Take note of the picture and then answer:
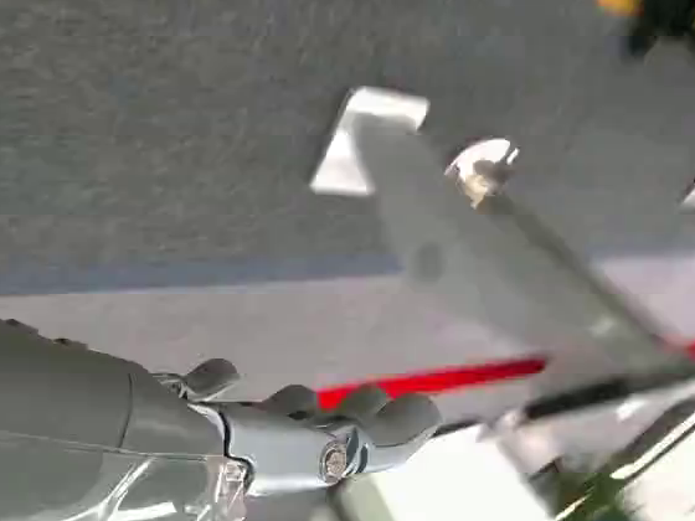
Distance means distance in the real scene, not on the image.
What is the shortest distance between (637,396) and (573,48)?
141.0 centimetres

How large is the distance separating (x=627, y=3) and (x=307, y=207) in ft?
4.001

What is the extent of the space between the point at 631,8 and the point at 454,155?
28.26 inches

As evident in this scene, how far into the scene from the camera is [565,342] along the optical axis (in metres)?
1.016

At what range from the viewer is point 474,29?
1.599 meters

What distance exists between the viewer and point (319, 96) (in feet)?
4.964

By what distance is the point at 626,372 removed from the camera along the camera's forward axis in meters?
0.945

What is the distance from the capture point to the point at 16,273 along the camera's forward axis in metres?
1.408

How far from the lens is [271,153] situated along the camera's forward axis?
5.142 ft

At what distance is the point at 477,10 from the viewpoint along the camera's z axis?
1.560m

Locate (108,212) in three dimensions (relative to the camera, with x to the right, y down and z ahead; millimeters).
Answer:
(-666, -133, 1437)

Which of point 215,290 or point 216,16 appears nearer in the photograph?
point 216,16

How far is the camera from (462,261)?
1.199m

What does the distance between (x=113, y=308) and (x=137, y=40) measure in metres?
0.844

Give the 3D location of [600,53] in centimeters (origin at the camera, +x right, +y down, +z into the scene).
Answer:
(85.4, -70.5, 190.1)

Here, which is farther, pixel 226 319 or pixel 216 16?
pixel 226 319

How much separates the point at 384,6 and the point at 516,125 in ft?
2.501

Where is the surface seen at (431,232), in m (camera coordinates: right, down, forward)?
(0.191, -0.065, 1.274)

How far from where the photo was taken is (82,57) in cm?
115.9

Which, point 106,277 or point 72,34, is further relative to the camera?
point 106,277

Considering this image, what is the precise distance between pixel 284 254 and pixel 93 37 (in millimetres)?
938
